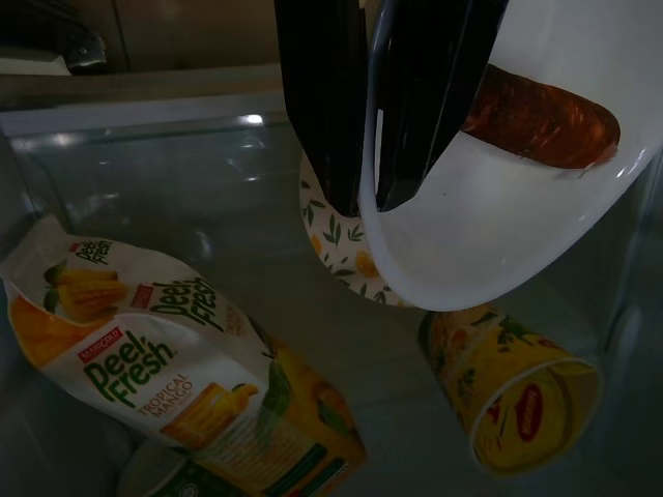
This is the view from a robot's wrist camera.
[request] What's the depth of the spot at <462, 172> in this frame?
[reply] Approx. 0.149 metres.
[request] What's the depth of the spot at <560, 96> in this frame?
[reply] Approx. 0.117 metres.
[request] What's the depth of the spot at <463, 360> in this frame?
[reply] Approx. 0.186 metres.
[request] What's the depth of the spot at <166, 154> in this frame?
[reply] Approx. 0.169 metres.
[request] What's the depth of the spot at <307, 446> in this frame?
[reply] Approx. 0.171 metres.
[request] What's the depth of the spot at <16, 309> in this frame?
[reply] Approx. 0.122 metres.
